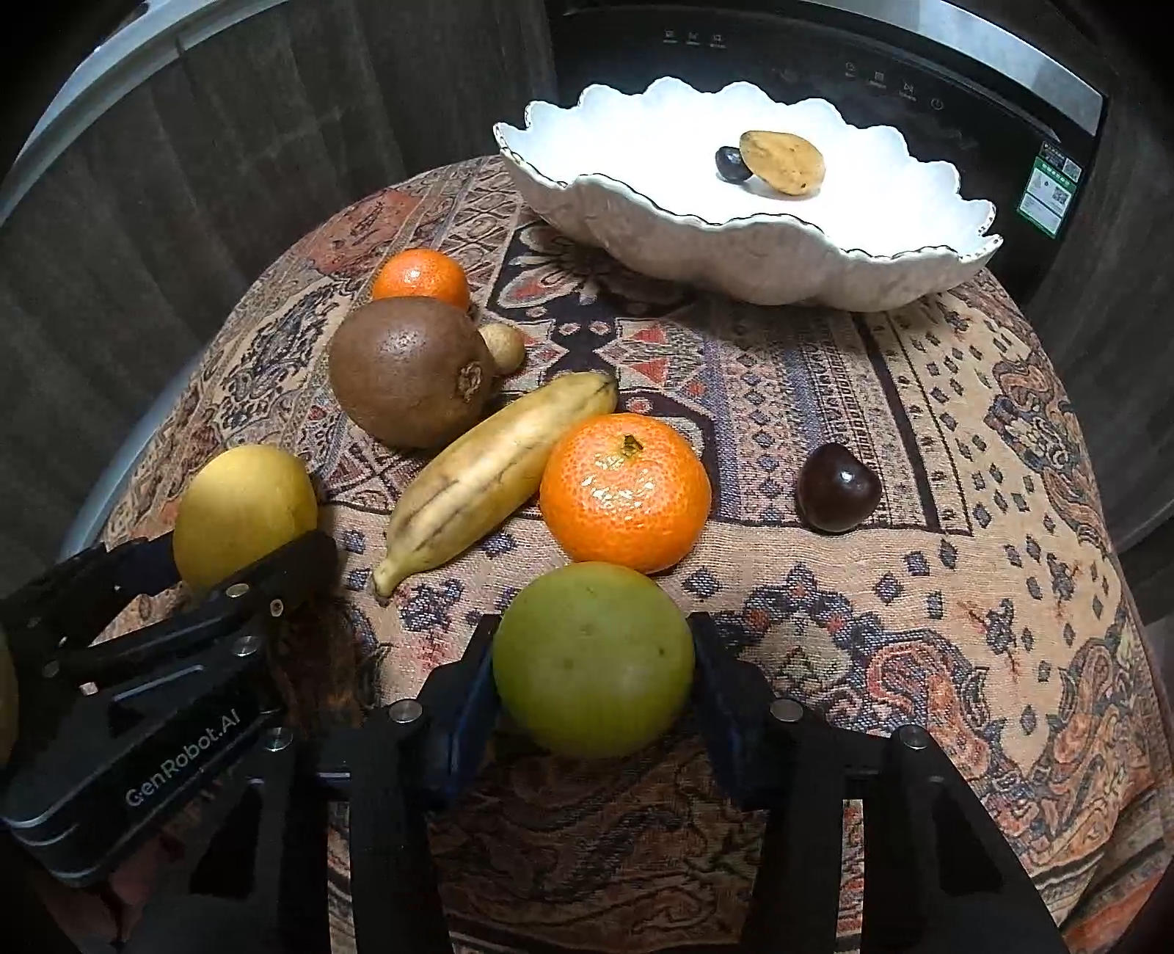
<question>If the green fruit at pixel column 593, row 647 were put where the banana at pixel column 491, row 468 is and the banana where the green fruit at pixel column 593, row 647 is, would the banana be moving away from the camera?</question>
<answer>No</answer>
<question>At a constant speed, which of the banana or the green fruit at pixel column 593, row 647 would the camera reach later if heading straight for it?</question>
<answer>The banana</answer>
